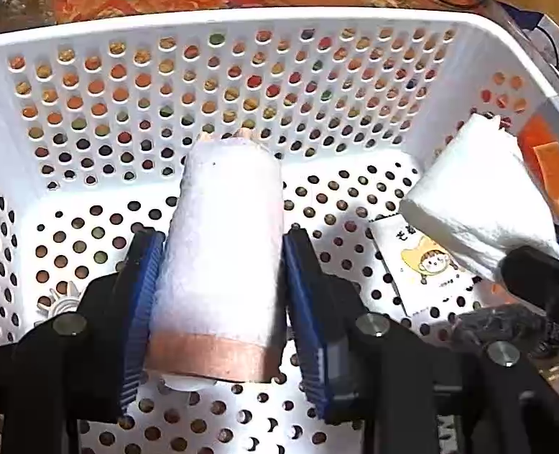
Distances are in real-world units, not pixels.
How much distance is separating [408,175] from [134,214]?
0.184 m

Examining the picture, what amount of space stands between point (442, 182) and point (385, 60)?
3.72 inches

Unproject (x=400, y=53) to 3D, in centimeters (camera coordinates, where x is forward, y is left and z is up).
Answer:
(22.7, -7.0, 9.3)

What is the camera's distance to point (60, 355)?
7.1cm

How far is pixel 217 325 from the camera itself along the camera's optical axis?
0.098m

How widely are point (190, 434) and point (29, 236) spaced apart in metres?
0.134

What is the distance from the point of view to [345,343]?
0.086 metres

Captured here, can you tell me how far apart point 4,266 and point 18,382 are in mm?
151

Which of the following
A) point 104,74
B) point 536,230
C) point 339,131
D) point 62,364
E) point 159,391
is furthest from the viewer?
point 339,131

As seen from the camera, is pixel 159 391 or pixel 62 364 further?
pixel 159 391

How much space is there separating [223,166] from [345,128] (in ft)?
0.557

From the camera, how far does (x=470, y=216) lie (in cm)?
16.1

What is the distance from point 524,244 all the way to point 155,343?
5.36 inches

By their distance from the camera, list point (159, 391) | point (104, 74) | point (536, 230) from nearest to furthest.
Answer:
point (536, 230) < point (104, 74) < point (159, 391)

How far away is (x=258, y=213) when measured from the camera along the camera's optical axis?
4.66 inches

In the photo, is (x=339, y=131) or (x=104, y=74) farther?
(x=339, y=131)

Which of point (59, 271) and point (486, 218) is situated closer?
point (486, 218)

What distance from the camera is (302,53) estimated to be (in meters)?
0.208

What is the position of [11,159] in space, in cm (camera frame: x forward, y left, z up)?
(18.8, 13.1, 2.8)

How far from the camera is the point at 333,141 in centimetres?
27.9

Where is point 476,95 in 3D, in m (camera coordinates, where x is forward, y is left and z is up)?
(0.243, -0.122, 0.073)

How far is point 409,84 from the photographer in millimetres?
255

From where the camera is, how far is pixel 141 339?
0.093 metres
